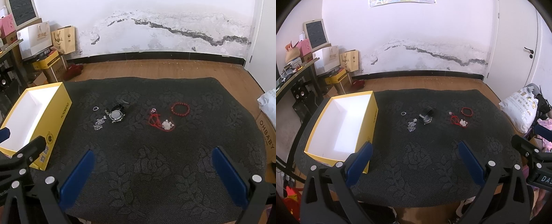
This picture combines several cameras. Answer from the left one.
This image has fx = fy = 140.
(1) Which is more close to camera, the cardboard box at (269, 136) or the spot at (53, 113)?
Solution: The spot at (53, 113).
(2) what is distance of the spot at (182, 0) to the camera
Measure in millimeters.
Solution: 1137 millimeters.
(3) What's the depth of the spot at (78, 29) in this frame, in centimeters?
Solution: 148.9 centimeters.
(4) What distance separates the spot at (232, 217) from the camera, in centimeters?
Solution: 21.3 centimeters.
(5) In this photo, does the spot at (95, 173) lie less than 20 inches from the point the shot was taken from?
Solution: Yes.
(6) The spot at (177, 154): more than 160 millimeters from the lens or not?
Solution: Yes.
